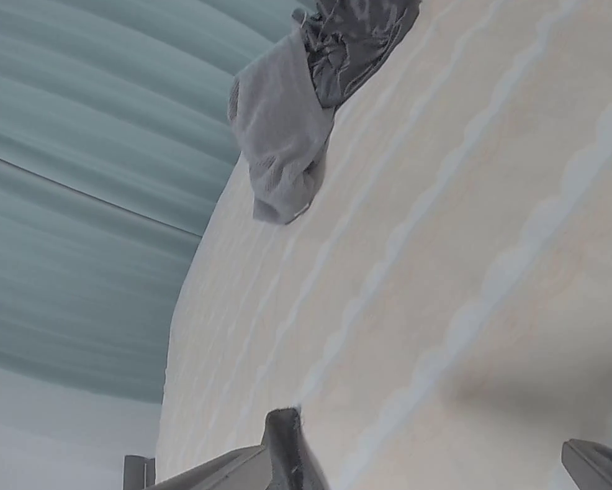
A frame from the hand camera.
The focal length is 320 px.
Am I right that point (349, 217) is closer to the camera than point (557, 447), or not?
(A) Yes (B) No
B
Would you say point (455, 185) sits under 10 inches away from the camera?
(A) No (B) Yes
B
How far is point (349, 217) from point (455, 185)?
(A) 1.0 inches (B) 2.1 inches (C) 8.6 inches (D) 4.3 inches
D
Point (511, 319) is it farther from camera than point (297, 290)?
(A) No (B) Yes
A
